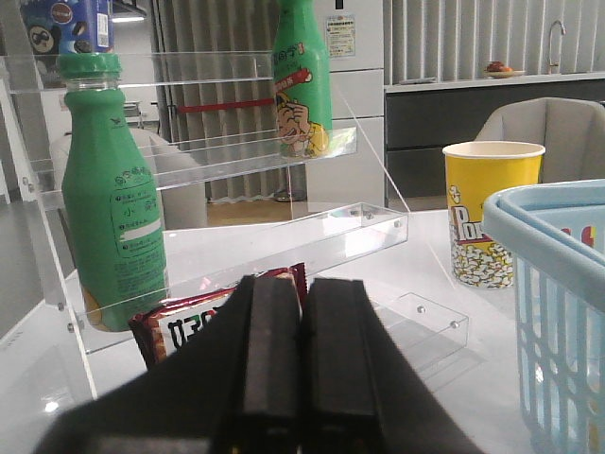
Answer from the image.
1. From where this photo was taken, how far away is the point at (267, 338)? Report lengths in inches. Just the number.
3.5
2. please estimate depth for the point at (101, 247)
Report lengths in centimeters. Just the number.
34.0
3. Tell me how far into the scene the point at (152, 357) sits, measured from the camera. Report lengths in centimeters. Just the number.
32.0
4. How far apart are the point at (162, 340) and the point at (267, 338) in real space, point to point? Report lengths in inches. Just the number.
10.2
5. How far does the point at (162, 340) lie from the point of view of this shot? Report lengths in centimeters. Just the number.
32.2
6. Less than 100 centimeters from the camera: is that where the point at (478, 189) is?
yes
